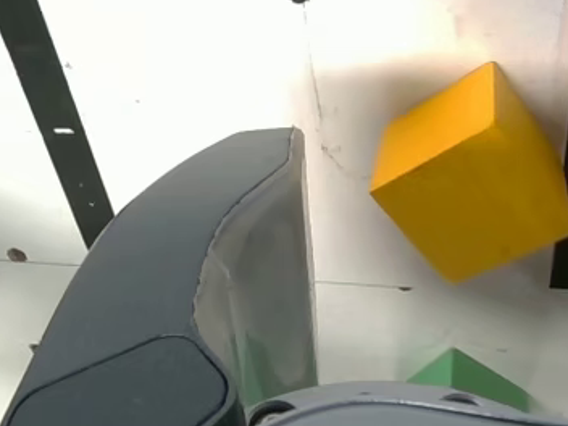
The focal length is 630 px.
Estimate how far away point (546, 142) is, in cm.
19.4
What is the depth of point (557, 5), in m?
0.175
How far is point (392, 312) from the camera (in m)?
0.255
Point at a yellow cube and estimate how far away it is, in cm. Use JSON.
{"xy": [470, 183], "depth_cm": 16.7}
